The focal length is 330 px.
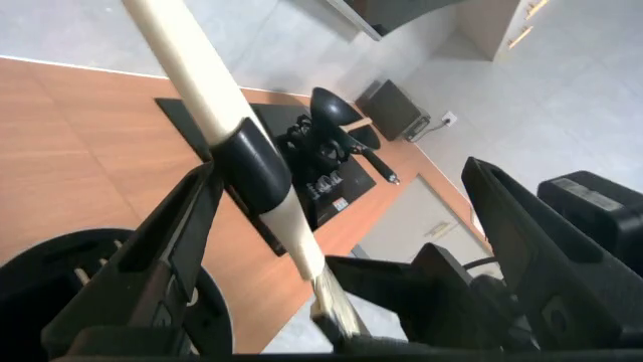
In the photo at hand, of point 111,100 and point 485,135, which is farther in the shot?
point 485,135

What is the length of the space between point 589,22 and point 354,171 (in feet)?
4.494

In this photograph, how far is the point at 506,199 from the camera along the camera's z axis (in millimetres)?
100

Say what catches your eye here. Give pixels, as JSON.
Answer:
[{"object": "handle", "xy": [191, 69]}]

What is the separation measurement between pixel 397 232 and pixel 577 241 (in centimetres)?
190.9

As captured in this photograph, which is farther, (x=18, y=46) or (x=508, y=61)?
(x=508, y=61)

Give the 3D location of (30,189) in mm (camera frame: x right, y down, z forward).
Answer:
(-357, 7, 394)

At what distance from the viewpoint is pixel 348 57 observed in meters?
1.184

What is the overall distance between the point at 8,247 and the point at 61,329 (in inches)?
15.52

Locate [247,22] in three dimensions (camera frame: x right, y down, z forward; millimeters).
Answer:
(-163, -360, 724)

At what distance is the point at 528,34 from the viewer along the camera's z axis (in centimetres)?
152.1

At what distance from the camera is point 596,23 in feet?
4.765

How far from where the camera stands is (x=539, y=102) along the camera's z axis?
5.292 feet

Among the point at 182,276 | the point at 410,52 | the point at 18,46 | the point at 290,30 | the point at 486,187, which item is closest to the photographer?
the point at 182,276

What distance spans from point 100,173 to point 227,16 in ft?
1.316

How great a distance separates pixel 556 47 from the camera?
1538 mm

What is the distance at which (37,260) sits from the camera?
0.172 meters

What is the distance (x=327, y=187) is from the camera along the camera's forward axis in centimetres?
81.4
